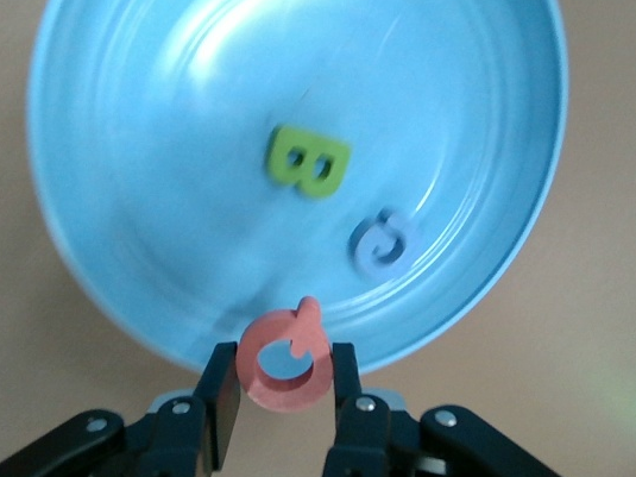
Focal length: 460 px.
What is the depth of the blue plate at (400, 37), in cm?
16.9
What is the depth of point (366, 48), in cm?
17.8
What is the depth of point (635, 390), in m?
0.310
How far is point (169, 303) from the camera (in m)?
0.169
